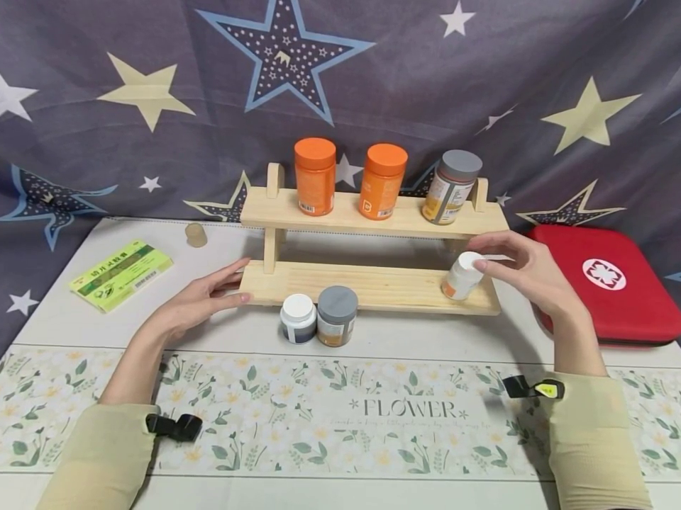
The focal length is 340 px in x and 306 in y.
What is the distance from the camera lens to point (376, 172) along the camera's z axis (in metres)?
0.433

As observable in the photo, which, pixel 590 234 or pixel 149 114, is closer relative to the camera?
pixel 149 114

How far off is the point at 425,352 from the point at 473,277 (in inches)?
5.70

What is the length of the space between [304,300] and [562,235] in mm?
496

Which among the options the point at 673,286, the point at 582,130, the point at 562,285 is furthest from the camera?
the point at 673,286

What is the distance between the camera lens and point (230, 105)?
0.481m

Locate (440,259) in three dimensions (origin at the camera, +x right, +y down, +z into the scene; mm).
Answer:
(186, 9, 635)

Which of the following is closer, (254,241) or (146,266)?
(146,266)

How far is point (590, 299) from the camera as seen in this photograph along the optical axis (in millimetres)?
530

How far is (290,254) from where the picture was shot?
0.634 meters

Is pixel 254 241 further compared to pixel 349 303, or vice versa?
pixel 254 241

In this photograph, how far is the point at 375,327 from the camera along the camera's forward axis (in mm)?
533

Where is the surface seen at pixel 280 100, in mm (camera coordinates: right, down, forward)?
(-80, -230, 464)

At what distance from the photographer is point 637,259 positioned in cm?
56.4

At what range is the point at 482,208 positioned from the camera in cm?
51.7

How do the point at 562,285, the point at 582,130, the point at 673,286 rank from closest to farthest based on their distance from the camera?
the point at 562,285, the point at 582,130, the point at 673,286

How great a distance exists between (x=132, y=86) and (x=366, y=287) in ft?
1.420

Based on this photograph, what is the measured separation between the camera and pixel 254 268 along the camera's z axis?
535 mm

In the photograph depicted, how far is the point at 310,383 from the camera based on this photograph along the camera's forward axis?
0.468 meters

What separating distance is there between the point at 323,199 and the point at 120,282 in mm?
346

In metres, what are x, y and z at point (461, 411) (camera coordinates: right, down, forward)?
(0.162, 0.233, 0.454)

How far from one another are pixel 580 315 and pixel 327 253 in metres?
0.402

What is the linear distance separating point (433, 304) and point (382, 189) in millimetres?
209
